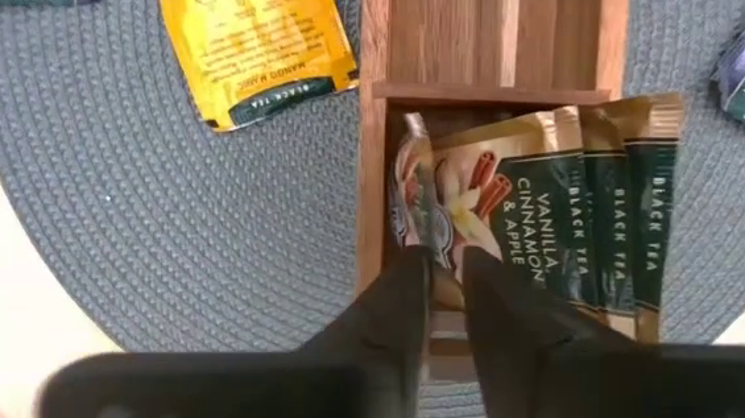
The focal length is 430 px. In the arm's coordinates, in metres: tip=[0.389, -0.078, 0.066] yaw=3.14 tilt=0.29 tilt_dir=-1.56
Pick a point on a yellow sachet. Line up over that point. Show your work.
Yellow sachet: at (252, 19)
Spot straight below the gripper: (437, 239)
Gap right in the image ~ -0.067 m
Gap up in the image ~ 0.078 m
Image right, in the arm's axes = (cos(yaw), sin(yaw)) = (cos(3.14), sin(3.14)) = (-1.000, 0.002)
Image up, in the arm's axes = (-sin(yaw), cos(yaw)) = (-0.002, -1.000)
Move = gap right * image right + gap up * image up = -0.067 * (-1.000, 0.002) + 0.078 * (-0.002, -1.000) = (0.067, -0.078) m
Goal = tip + move = (0.389, -0.078) + (0.067, -0.078) = (0.456, -0.156) m
Distance to move = sqrt(0.067**2 + (-0.078)**2) = 0.103 m
Lined up before the move (within 0.02 m)? 0.103 >= 0.02, so no
